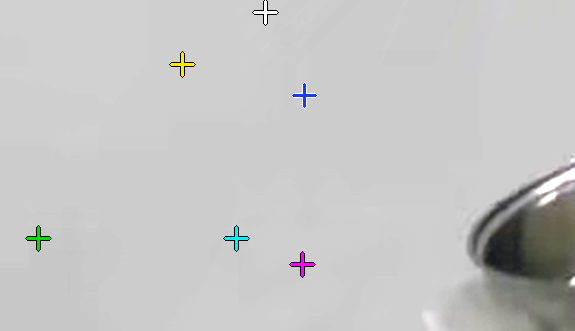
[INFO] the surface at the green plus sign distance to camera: 68cm
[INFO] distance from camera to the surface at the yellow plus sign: 67cm
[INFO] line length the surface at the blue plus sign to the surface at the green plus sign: 29cm
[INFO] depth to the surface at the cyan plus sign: 69cm
